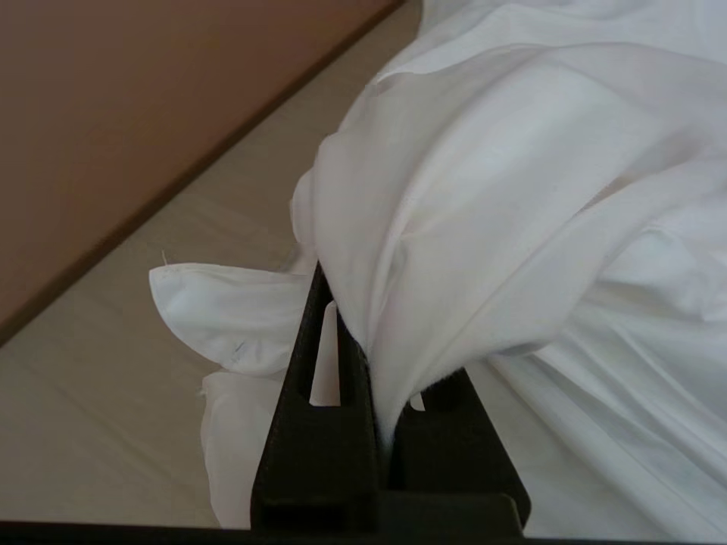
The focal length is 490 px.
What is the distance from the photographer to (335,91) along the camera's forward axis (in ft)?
5.216

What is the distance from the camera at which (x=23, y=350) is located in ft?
3.180

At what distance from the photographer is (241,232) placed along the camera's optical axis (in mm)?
1197

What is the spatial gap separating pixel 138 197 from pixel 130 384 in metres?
0.464

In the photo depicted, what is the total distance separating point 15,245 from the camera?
90.7 centimetres

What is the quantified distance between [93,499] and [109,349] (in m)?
0.299

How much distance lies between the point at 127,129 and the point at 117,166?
0.085 metres

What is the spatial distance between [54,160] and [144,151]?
8.86 inches

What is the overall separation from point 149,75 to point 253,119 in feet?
1.338

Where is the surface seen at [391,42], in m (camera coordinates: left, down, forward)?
(-0.094, -0.832, 1.799)

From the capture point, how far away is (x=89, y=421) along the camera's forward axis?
2.913 ft

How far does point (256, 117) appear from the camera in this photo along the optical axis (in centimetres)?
142.9

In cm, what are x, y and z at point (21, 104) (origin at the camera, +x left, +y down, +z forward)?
(60.6, -30.0, 81.7)

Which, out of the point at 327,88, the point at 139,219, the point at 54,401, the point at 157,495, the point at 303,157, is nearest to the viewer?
the point at 157,495

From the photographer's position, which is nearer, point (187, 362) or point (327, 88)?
point (187, 362)

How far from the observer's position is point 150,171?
1.147m

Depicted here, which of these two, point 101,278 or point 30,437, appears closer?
point 30,437

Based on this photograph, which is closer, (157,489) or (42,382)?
(157,489)

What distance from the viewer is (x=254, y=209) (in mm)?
1248

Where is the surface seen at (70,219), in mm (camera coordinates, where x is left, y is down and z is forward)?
(629, -114, 1000)

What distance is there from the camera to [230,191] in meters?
1.289

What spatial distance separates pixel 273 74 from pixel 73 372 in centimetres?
96.9

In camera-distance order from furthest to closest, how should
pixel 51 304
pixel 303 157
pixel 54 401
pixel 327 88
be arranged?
pixel 327 88 > pixel 303 157 > pixel 51 304 > pixel 54 401
